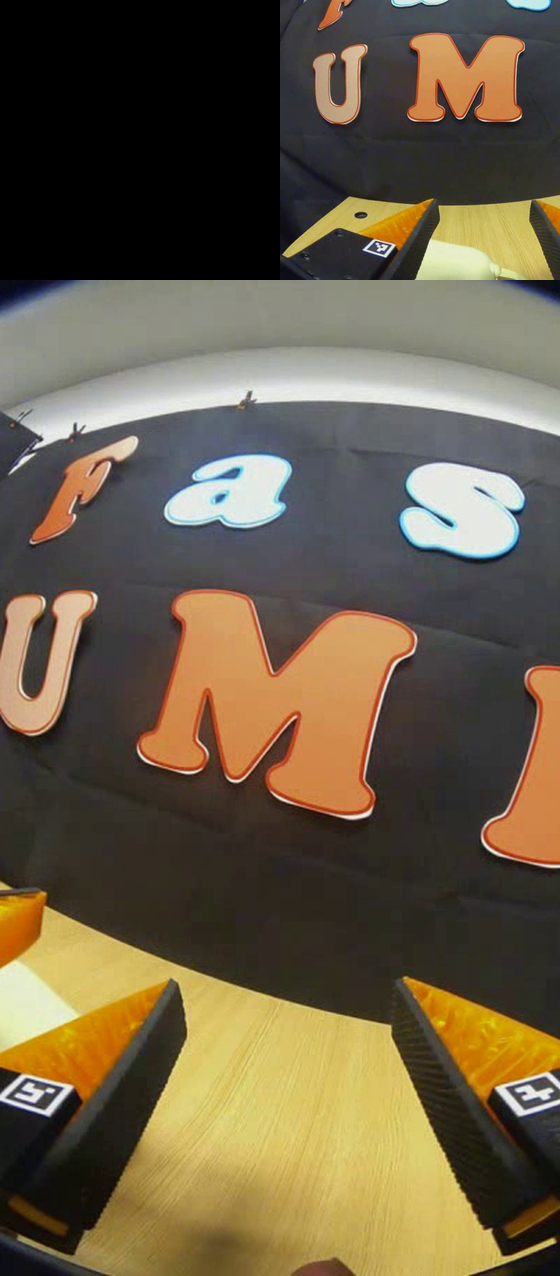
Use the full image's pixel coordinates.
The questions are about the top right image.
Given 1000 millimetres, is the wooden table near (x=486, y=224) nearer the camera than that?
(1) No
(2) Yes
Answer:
2
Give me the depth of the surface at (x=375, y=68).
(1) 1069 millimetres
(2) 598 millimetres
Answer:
2
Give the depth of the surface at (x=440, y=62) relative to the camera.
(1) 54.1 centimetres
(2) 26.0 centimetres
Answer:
1
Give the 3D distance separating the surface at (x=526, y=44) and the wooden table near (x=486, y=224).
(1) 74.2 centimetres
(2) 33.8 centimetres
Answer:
1
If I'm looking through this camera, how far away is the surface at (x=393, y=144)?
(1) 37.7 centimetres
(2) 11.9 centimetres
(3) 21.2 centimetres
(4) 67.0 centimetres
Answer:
4
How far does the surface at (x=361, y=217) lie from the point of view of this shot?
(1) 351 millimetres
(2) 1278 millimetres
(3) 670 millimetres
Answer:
3
